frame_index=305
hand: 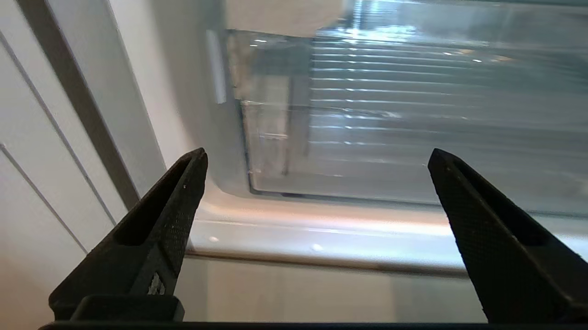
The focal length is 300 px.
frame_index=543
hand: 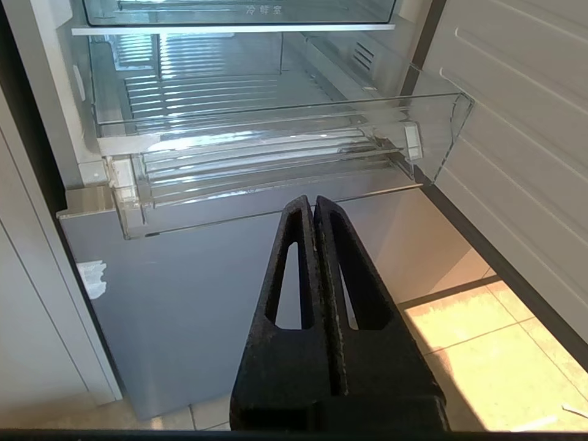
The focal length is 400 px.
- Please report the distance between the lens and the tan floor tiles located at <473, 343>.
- Close to 1.413 m.
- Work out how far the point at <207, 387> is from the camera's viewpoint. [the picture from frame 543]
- Approximately 1.063 m.
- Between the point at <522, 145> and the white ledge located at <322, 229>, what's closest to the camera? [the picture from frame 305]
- Looks like the point at <522, 145>.
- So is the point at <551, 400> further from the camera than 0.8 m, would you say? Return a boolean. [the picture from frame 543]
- true
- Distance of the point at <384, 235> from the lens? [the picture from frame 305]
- Looks like 0.222 m.
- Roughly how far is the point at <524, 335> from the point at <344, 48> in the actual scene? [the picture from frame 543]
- About 1.320 m apart.
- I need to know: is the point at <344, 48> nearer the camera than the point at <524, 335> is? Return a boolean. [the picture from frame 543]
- true
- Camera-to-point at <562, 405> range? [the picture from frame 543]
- Estimated at 1.297 m.
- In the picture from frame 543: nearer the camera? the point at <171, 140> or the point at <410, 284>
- It's the point at <171, 140>.
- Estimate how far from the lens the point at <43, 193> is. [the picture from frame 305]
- Roughly 0.245 m from the viewpoint.
